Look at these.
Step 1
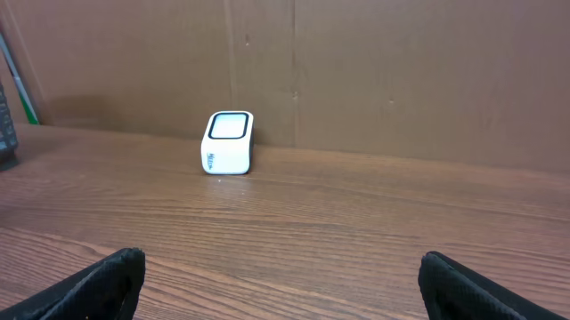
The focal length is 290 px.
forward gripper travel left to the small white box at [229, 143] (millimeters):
419
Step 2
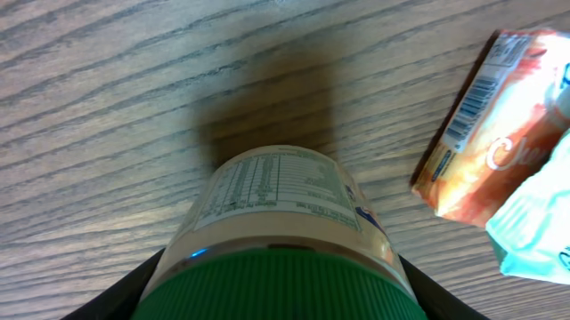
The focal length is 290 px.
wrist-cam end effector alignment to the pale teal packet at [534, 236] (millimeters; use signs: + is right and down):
90, -4
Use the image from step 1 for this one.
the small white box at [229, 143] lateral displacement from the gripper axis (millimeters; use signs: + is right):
-100
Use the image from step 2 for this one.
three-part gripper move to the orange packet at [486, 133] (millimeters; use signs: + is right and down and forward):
77, -35, 31
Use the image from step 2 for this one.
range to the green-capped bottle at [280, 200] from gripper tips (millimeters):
32
